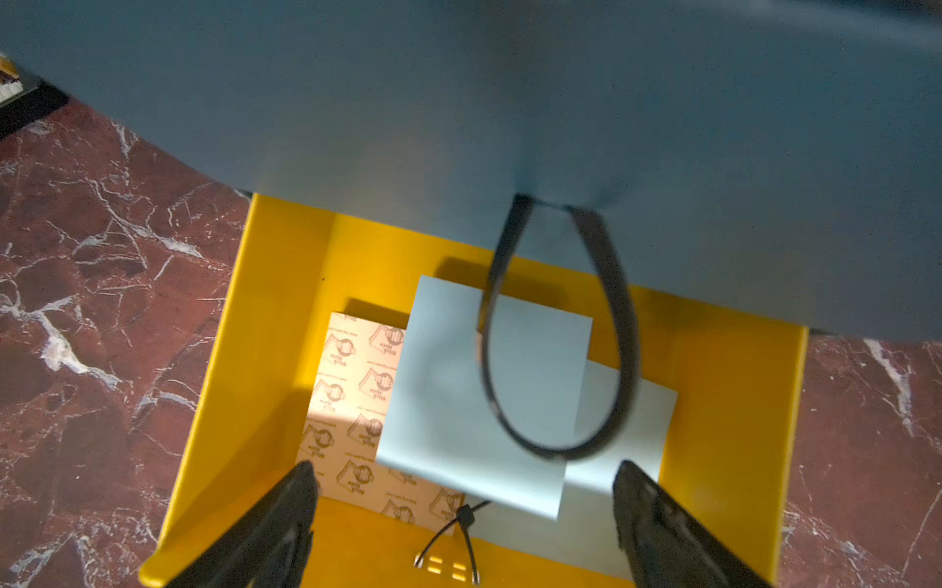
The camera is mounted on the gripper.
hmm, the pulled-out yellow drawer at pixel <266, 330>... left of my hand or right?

left

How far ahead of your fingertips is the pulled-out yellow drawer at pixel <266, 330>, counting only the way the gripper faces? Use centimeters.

4.7

